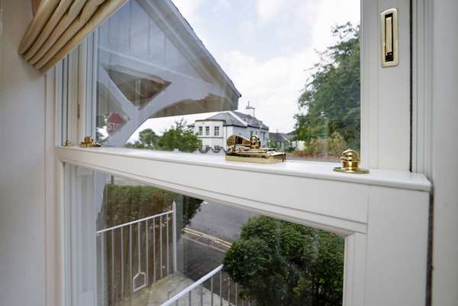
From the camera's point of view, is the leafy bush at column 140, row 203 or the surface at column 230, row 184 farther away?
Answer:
leafy bush at column 140, row 203
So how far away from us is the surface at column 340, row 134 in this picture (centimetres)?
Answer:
211
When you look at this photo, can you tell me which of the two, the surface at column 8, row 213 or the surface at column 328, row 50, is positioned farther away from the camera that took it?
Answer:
surface at column 8, row 213
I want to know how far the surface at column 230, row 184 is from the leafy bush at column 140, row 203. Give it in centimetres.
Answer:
251
